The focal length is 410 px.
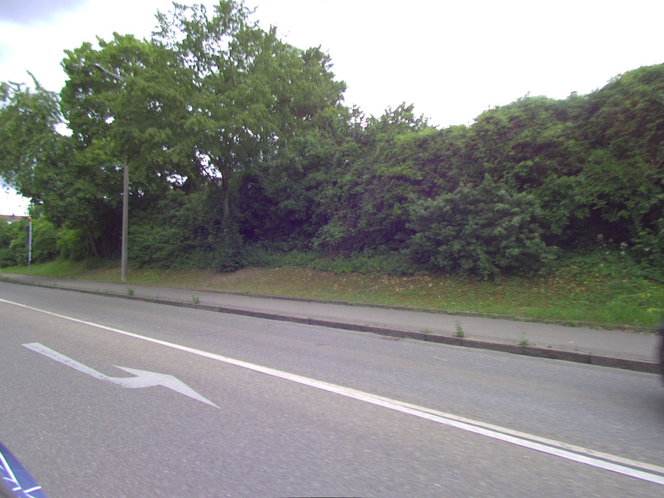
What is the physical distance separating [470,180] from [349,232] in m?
5.09

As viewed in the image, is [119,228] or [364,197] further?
[119,228]

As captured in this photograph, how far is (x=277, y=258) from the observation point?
1825cm

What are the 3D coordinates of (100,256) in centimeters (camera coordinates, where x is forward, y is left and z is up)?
(3133, 1767, -57)

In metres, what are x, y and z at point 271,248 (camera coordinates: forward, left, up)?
(19.19, 2.82, 0.01)

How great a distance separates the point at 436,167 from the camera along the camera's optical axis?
13241mm

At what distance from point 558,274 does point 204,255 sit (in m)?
16.0

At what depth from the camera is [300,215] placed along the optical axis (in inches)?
701

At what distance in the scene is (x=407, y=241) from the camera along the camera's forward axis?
14745 mm

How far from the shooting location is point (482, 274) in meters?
11.9

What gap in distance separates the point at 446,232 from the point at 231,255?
10.1 metres

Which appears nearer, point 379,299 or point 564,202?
point 564,202

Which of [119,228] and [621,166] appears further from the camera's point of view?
[119,228]

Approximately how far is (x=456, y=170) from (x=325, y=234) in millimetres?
5620

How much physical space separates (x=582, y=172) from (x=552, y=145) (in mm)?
1250

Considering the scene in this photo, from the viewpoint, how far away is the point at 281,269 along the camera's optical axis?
58.4 feet

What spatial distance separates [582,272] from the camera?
10423 millimetres

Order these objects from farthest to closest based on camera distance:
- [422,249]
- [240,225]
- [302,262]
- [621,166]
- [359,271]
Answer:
[240,225]
[302,262]
[359,271]
[422,249]
[621,166]

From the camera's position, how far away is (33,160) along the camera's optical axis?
79.8ft

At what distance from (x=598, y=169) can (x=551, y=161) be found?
1086 millimetres

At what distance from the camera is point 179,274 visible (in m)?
21.6

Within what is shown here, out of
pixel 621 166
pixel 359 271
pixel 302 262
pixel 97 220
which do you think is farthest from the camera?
pixel 97 220

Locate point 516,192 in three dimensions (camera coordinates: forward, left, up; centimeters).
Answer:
(1124, -499, 147)
